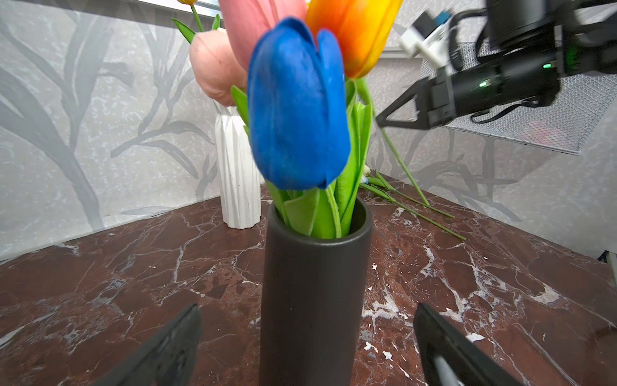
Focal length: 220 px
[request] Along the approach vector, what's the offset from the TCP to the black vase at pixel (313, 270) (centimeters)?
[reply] 2.7 cm
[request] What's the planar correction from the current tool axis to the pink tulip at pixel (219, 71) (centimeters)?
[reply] 5.0 cm left, 9.0 cm up
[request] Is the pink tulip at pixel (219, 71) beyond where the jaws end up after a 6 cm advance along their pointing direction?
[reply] yes
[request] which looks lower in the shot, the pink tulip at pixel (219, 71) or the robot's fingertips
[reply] the robot's fingertips
